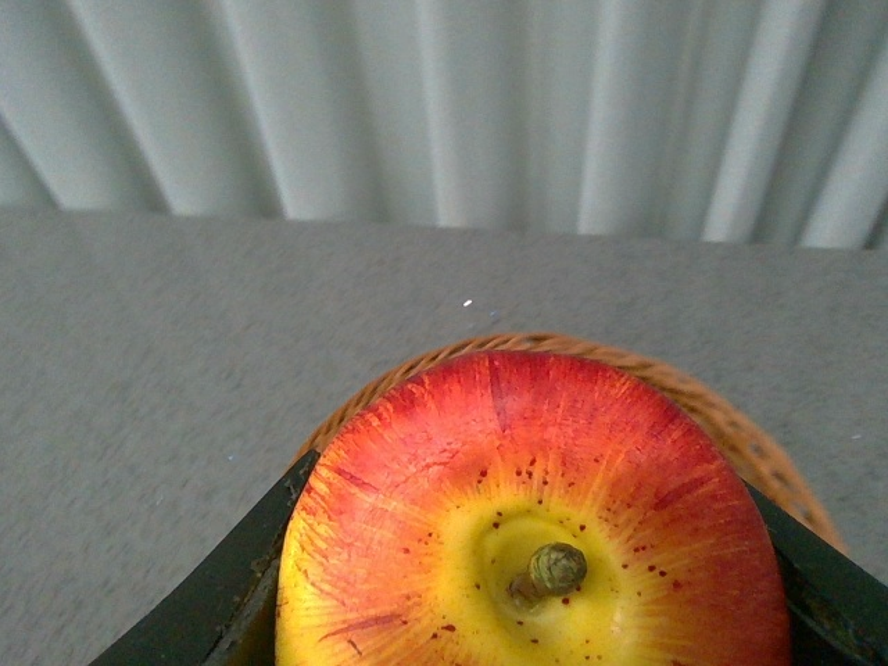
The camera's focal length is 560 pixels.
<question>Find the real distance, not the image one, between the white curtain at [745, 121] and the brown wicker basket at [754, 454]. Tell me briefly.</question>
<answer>Best guess: 28.9 cm.</answer>
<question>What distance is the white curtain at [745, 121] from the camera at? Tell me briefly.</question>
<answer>Roughly 41.6 cm.</answer>
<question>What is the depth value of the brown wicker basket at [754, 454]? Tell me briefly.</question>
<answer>Estimated at 24.8 cm.</answer>
